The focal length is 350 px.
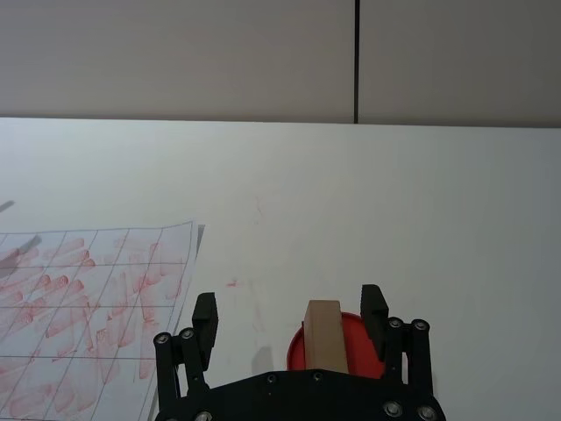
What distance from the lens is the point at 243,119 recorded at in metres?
0.424

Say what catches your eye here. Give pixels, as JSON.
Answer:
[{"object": "stamp", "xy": [323, 337]}]

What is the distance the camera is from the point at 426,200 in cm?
29.8

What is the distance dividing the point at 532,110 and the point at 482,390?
0.928ft

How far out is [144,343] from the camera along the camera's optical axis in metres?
0.243

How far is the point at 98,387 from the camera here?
0.740 feet

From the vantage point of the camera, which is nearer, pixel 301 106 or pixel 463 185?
pixel 463 185

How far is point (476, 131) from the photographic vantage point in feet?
1.145

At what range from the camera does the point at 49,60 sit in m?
0.419

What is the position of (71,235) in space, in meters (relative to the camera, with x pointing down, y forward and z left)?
(0.023, 0.317, 0.195)

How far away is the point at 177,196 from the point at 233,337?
6.14 inches

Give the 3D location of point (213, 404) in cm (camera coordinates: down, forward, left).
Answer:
(5.8, 10.1, 2.0)

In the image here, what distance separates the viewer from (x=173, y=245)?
0.977ft

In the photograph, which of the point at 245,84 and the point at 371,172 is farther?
the point at 245,84

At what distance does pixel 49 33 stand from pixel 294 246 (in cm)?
38.6

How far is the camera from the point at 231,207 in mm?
318

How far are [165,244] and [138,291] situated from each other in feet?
0.152

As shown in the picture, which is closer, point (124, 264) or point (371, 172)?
point (124, 264)
